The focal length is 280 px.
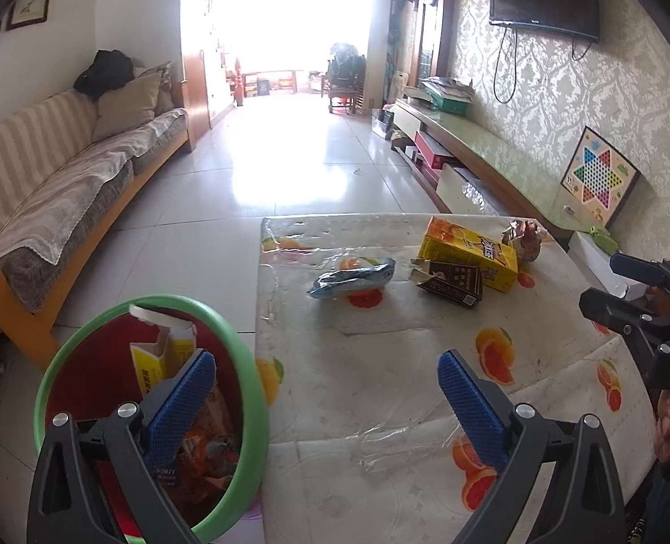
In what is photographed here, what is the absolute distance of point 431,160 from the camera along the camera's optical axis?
1.175 m

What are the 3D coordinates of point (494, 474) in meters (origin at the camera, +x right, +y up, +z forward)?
(0.135, -0.169, 0.156)

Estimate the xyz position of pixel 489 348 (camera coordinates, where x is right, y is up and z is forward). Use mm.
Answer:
(162, -80, 250)

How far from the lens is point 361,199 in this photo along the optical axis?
4.345 feet

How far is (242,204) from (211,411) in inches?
46.39

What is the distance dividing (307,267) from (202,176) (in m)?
1.500

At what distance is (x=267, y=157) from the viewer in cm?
167.1

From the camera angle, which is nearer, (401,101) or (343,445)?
(343,445)

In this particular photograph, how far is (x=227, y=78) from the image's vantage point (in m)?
2.630

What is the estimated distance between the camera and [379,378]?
0.227 m

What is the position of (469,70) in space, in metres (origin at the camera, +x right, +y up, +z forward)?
(0.865, 1.285, 1.259)

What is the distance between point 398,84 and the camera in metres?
2.307

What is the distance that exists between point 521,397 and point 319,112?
3.160m

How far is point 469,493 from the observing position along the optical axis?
14.7cm

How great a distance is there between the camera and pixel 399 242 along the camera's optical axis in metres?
0.365

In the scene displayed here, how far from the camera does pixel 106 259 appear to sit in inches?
35.96

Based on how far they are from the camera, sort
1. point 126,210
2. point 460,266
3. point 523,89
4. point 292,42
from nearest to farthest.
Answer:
point 460,266 → point 523,89 → point 126,210 → point 292,42

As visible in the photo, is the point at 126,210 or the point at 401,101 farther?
the point at 401,101

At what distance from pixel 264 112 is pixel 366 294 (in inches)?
123.33

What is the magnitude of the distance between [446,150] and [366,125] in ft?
4.860

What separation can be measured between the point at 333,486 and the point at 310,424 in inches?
2.14

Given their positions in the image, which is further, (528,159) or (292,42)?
(292,42)

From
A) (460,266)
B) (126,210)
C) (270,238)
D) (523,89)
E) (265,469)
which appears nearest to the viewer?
(265,469)
